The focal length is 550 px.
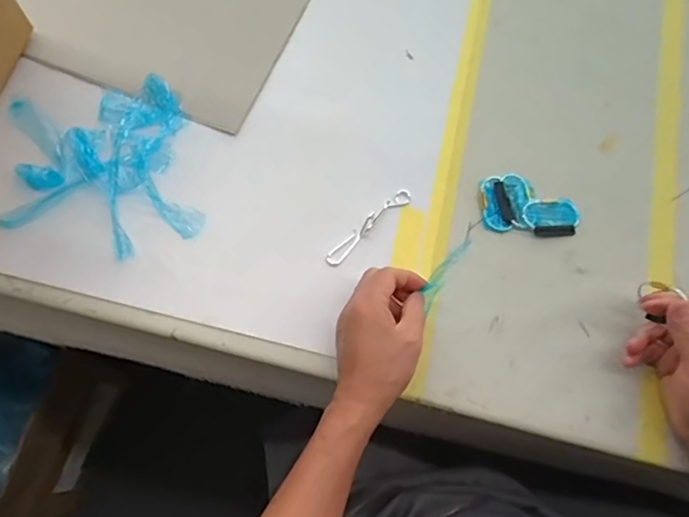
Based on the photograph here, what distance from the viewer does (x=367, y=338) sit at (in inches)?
16.69

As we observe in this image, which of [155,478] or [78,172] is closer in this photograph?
[78,172]

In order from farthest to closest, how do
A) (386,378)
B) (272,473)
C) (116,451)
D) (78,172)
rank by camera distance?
(116,451)
(272,473)
(78,172)
(386,378)

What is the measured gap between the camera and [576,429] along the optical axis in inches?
18.69

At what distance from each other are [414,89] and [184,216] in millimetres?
275

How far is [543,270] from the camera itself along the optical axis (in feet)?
1.72

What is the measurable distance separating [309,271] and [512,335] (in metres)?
0.19

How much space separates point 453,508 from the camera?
50.2 cm

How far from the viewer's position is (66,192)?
51.9 centimetres

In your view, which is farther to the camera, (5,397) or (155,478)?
(155,478)

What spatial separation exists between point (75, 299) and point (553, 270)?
1.458 ft

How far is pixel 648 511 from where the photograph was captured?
569mm

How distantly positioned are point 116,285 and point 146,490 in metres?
0.79

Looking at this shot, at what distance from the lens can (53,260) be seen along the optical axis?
19.49 inches

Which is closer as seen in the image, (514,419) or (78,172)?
(514,419)

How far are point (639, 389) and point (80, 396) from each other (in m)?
0.96

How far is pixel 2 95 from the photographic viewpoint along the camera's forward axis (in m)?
0.56

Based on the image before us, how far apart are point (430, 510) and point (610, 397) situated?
189mm

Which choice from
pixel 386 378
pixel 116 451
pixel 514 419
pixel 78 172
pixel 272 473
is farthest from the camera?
pixel 116 451

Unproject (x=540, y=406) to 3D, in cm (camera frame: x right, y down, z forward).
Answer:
(16.9, 12.8, 48.0)

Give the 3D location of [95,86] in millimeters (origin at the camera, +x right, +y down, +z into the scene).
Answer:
(-256, -177, 554)

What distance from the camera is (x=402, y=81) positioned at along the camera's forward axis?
58.9 cm

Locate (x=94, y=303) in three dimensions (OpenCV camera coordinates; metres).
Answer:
(-0.227, 0.041, 0.487)
